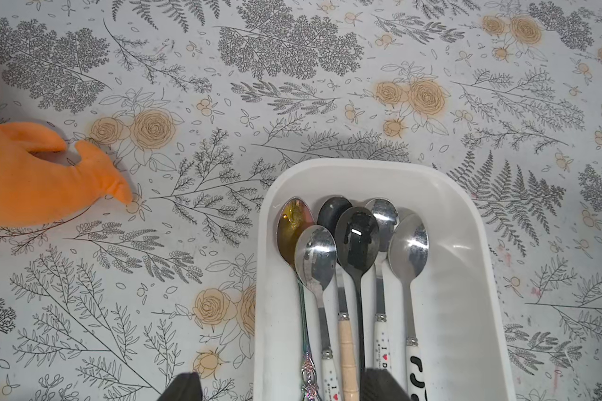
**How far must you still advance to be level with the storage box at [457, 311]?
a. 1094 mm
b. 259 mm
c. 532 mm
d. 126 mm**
d

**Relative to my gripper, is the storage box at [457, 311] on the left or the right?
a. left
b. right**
b

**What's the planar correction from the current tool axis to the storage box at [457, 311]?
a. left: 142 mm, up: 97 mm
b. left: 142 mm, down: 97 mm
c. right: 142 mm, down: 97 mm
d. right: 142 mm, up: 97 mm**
c

